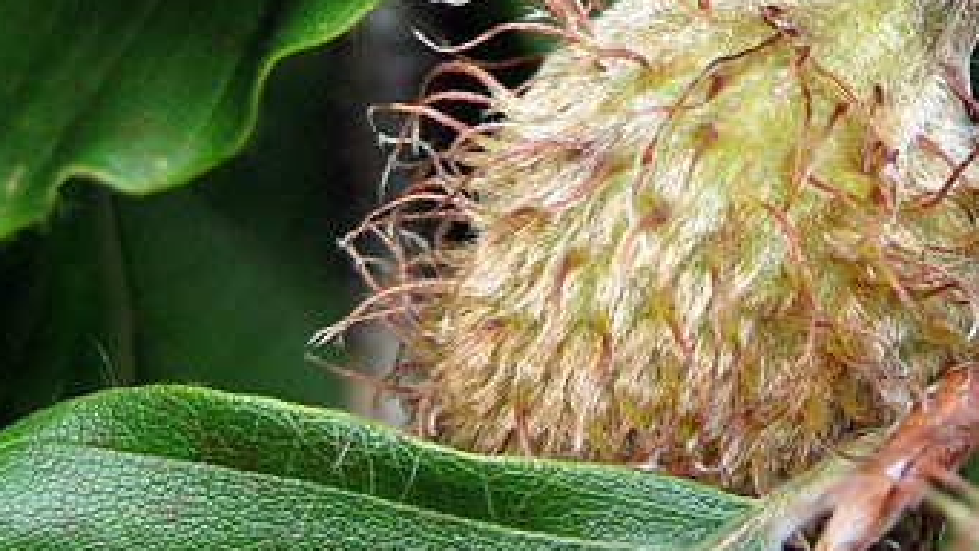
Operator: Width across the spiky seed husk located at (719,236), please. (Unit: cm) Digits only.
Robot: 1.7
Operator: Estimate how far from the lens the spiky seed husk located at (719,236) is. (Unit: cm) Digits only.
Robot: 10.6
